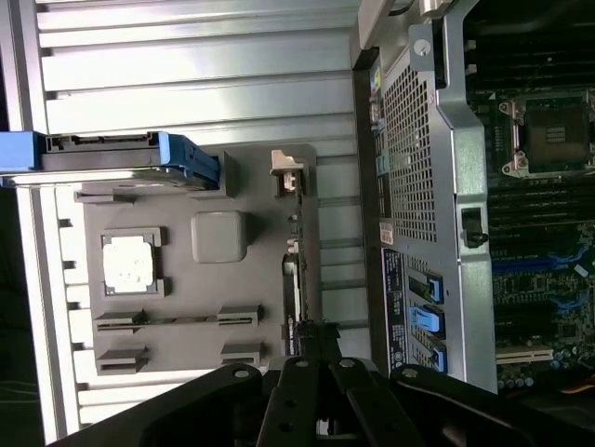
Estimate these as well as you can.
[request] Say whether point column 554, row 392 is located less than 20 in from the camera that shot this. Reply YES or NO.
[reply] YES.
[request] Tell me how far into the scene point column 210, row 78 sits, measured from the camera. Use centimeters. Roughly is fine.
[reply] ~34 cm.
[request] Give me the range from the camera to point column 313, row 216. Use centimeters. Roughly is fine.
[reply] ~35 cm.
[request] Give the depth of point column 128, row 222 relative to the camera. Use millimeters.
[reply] ~338 mm.
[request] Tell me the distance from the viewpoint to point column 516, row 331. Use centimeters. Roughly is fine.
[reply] ~34 cm.
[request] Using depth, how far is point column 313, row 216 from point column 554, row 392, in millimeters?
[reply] ~273 mm.
